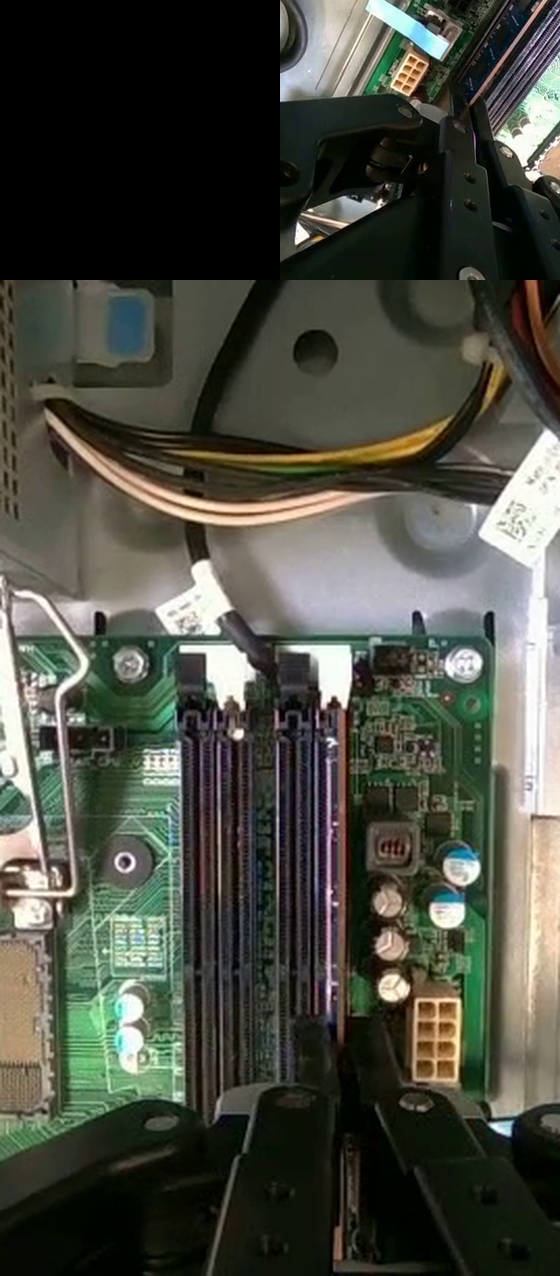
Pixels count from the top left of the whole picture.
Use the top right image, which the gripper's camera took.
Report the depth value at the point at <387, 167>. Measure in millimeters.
Approx. 111 mm.

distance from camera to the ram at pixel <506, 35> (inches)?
Approx. 5.2 in.

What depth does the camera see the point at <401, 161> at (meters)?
Approx. 0.112 m.

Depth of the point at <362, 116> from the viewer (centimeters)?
Approx. 9.9 cm.

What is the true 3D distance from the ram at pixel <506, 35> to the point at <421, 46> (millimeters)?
Approx. 33 mm.

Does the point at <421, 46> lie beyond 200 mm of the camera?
No.

